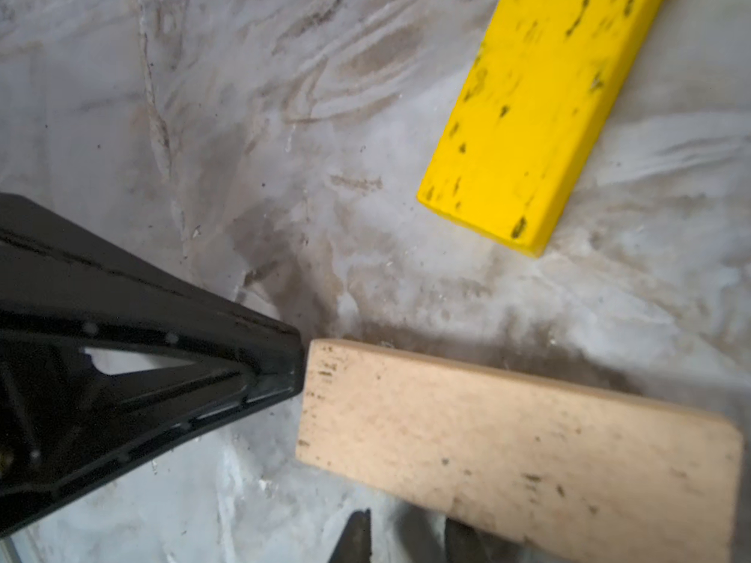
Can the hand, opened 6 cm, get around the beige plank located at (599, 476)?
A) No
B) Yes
B
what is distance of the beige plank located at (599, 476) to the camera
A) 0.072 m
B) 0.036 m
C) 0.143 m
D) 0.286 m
A
